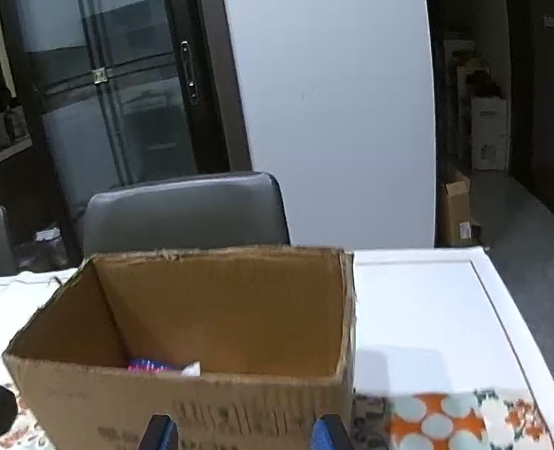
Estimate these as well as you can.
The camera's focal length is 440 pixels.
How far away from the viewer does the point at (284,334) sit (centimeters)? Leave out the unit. 37.1
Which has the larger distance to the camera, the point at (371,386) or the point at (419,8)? point at (419,8)
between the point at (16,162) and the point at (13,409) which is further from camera point at (16,162)
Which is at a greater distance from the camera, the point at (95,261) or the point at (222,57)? point at (222,57)
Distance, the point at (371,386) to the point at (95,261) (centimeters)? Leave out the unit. 28.6
